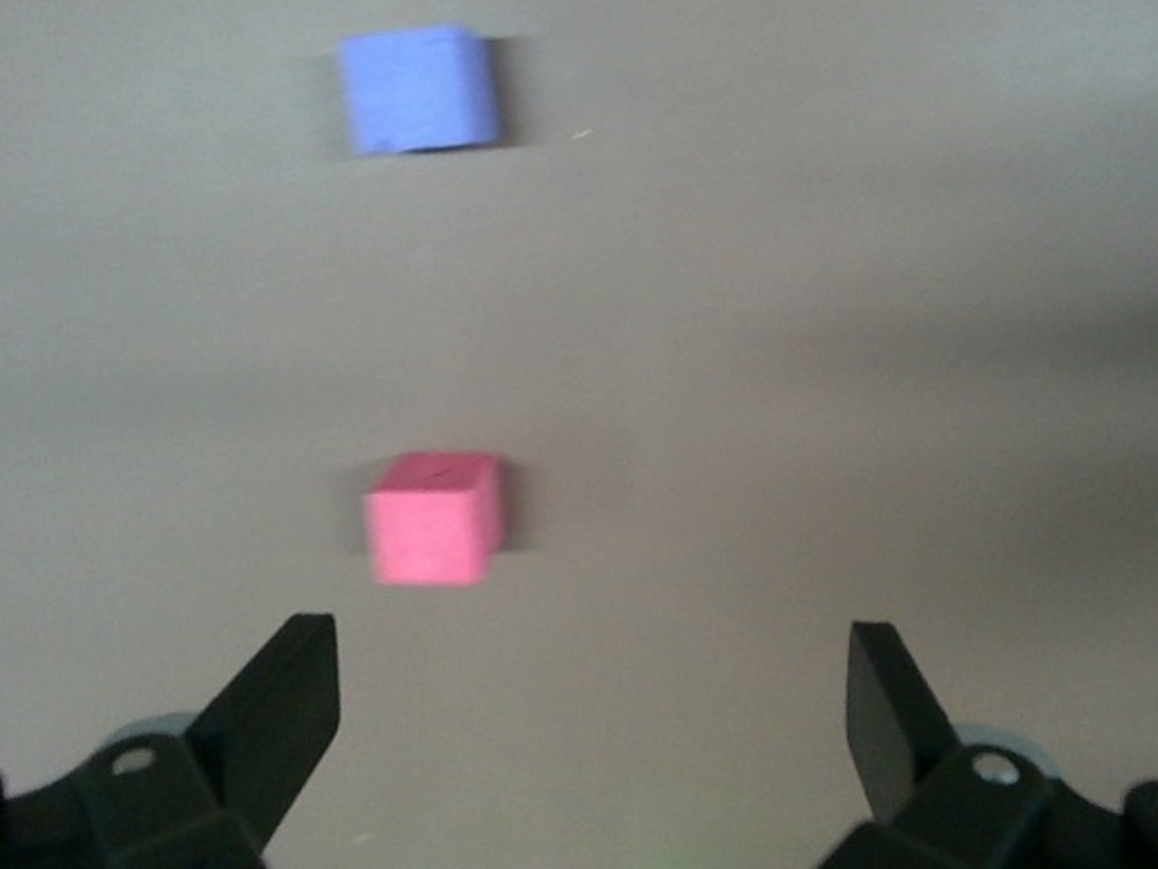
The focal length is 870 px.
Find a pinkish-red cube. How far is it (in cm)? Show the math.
Pixel: (434, 505)
Endpoints: (434, 452), (434, 584)
Span in the image = 584 − 452 = 132 px
Actual span ≈ 8.1 cm
Distance from the camera = focal length × actual span ÷ span in the image = 870 × 8.1 ÷ 132 = 53.4 cm
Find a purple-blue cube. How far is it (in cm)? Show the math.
Pixel: (421, 81)
Endpoints: (412, 30), (425, 148)
Span in the image = √((425 − 412)² + (148 − 30)²) = 119 px
Actual span ≈ 5.8 cm
Distance from the camera = focal length × actual span ÷ span in the image = 870 × 5.8 ÷ 119 = 42.4 cm
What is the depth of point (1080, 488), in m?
0.54
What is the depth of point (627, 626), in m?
0.58
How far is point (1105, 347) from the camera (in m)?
0.52
